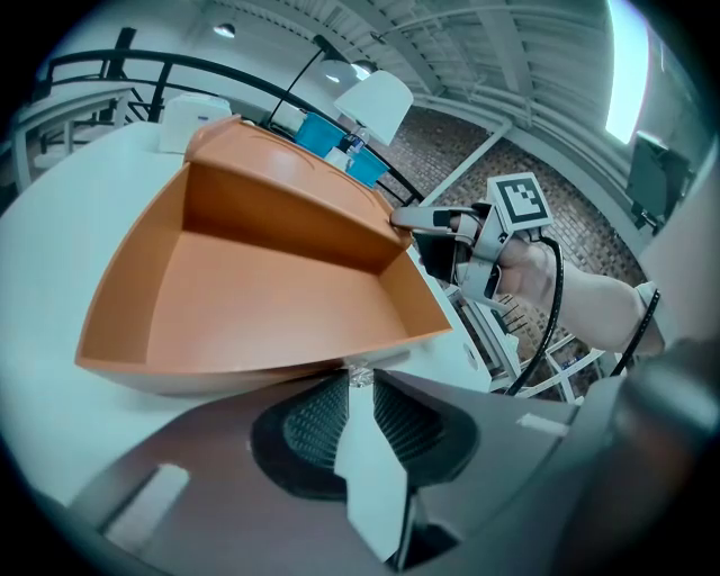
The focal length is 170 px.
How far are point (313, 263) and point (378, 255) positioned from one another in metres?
0.09

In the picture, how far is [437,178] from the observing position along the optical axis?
210.7 cm

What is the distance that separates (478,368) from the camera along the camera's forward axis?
33.9 centimetres

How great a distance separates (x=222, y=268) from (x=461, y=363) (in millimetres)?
400

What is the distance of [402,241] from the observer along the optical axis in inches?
8.79

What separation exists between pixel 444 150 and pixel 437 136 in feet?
1.26

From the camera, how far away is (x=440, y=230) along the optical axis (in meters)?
0.19

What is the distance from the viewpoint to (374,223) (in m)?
0.19

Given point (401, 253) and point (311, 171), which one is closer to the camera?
point (311, 171)

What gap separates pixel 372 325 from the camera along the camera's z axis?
0.19 m

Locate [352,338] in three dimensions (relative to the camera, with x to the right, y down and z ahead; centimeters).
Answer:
(-0.8, 5.1, 16.1)

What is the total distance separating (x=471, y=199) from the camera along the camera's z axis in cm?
179.7

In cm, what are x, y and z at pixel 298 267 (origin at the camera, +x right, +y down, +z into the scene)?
(-6.4, -1.9, 16.9)

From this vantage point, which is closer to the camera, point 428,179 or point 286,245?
point 286,245

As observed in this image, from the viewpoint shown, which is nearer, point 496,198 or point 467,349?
point 496,198

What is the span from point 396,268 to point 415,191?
98.64 inches

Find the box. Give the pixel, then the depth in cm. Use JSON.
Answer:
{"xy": [271, 305], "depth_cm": 13.4}

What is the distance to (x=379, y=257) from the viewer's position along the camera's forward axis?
231 mm
